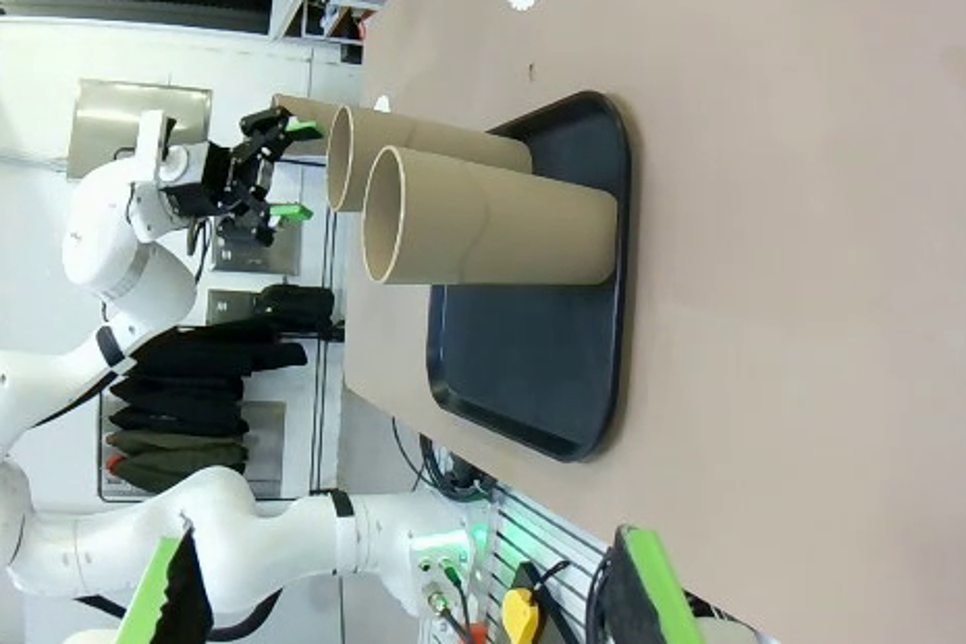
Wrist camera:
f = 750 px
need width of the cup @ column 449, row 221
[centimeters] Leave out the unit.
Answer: 7.2
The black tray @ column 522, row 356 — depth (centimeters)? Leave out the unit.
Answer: 61.4
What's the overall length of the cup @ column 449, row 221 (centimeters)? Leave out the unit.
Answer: 16.8
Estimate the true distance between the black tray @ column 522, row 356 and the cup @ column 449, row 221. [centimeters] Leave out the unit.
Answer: 21.4
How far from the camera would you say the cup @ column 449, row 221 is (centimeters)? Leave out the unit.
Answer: 43.2
